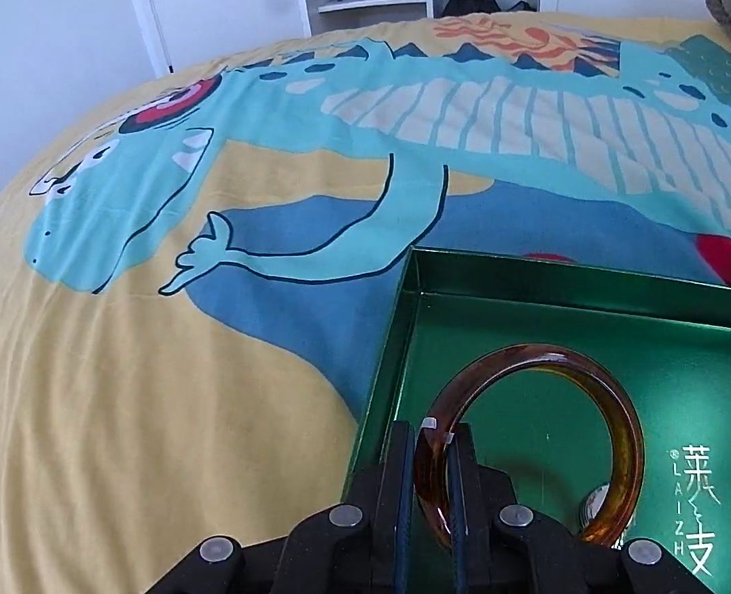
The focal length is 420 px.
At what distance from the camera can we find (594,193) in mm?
249

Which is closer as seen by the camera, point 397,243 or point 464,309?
point 464,309

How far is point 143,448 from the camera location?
19.1 centimetres

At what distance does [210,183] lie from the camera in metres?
0.35

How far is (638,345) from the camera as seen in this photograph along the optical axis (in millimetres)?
179

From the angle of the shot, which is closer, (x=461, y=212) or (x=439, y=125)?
(x=461, y=212)

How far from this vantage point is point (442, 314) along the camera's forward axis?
0.697ft

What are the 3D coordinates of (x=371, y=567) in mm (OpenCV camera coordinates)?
(-1, 49, 64)

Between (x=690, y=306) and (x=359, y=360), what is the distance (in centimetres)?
17.7

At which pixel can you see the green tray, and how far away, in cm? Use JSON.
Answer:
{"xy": [400, 324], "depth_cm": 18.9}

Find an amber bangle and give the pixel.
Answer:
(617, 425)

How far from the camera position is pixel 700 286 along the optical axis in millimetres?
162

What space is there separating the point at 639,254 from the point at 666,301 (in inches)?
1.81

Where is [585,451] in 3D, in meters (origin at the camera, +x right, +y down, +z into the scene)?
(0.094, 0.067, 0.154)

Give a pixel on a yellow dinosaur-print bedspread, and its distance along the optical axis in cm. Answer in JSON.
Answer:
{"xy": [115, 404], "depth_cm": 21.1}

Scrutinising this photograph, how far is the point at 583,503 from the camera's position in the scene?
0.14m

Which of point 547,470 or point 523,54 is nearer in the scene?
point 547,470

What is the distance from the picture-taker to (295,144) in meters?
0.36

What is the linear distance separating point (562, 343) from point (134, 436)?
23.3 cm

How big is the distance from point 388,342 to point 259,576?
118 millimetres
